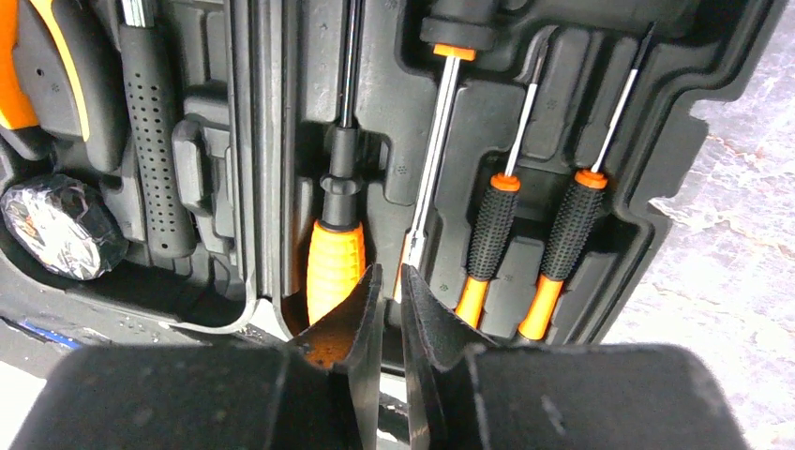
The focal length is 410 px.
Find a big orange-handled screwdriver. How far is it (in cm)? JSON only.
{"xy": [335, 262], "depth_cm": 17.2}
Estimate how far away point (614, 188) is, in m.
0.143
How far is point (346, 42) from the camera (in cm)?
14.0
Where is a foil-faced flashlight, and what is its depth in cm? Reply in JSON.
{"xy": [56, 231], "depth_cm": 19.1}
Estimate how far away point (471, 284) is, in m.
0.175
